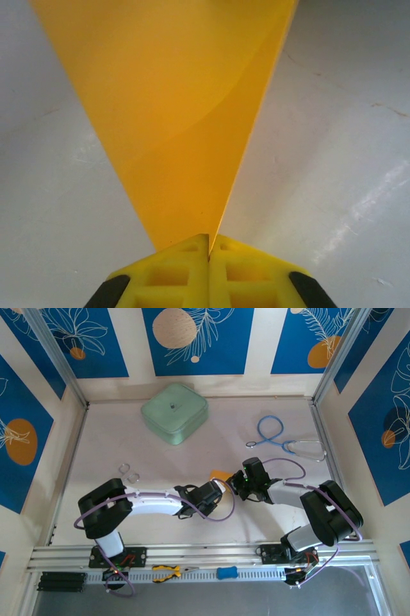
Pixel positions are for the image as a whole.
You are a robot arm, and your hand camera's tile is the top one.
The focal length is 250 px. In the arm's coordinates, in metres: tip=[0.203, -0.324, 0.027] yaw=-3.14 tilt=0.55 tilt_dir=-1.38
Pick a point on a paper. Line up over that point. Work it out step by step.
Paper: at (173, 109)
Where the gripper would land: (212, 239)
Gap right in the picture ≈ -0.016 m
Gap up in the picture ≈ 0.056 m
Picture right, in the arm's axes = (cos(yaw), sin(yaw)) = (cos(-3.14), sin(-3.14)) = (-1.000, -0.002)
Picture up, in the arm's axes = (-sin(yaw), cos(yaw)) = (0.002, -1.000)
Move = gap right × picture right + gap up × picture up = -0.016 × (-1.000, -0.002) + 0.056 × (0.002, -1.000) = (0.016, -0.056) m
Target = tip + move = (0.203, -0.324) + (0.016, -0.056) = (0.219, -0.380) m
Distance to move = √(0.016² + (-0.056)²) = 0.058 m
Lined up before the move (within 0.02 m)? 0.058 ≥ 0.02, so no
